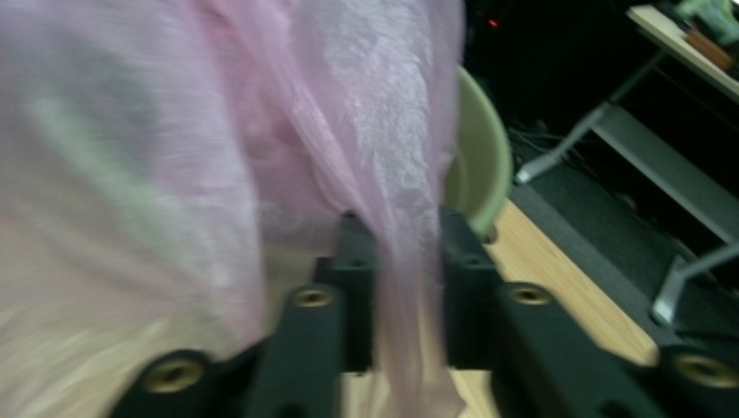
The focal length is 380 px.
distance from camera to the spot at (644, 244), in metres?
Estimated at 1.75 m.

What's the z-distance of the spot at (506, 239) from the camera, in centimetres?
About 46 cm.

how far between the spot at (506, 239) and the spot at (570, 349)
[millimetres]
About 431 mm apart.

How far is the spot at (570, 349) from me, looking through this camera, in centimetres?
Maybe 5 cm.

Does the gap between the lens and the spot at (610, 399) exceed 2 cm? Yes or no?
yes

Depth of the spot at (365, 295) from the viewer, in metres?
I'd say 0.08 m.

